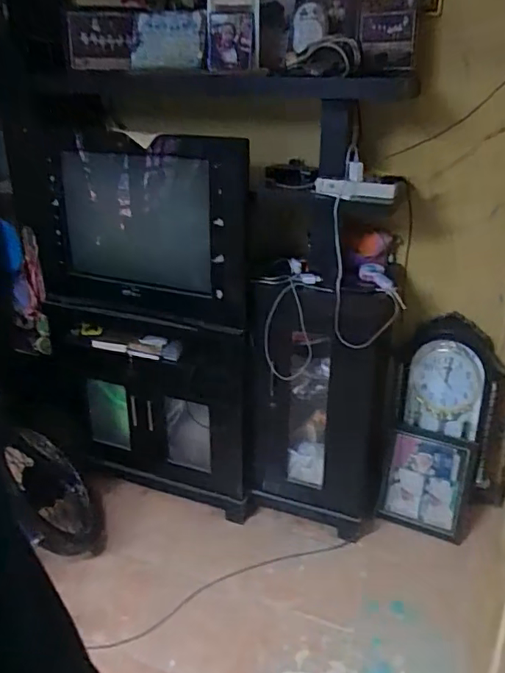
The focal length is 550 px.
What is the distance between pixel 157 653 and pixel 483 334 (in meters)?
1.41

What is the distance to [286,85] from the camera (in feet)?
4.42

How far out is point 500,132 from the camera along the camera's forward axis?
158.6 cm

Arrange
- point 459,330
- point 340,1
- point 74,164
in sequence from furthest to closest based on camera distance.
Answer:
point 74,164, point 459,330, point 340,1

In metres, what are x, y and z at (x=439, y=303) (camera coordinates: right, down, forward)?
(0.652, -0.116, 1.890)

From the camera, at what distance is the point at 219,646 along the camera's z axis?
5.333 ft

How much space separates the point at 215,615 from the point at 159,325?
89.4 centimetres

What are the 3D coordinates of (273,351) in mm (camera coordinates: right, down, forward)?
(64, 44, 1705)

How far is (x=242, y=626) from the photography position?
1.68 m

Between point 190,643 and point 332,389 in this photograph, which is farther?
point 332,389

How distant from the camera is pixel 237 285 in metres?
1.64

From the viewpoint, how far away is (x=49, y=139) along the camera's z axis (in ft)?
5.33

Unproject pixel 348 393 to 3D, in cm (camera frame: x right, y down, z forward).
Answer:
(35.1, 20.6, 202.3)

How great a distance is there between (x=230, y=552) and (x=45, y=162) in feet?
4.63

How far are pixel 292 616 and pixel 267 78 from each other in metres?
1.54

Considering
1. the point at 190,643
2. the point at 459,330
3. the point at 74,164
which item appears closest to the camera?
the point at 190,643

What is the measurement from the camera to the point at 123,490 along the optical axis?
6.765ft

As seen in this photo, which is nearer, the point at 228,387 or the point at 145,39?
the point at 145,39

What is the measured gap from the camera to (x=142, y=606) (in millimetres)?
1713

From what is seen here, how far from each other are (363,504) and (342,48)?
1.43 metres

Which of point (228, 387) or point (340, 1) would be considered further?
point (228, 387)

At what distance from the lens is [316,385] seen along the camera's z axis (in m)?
1.86

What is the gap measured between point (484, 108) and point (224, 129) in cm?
79.4
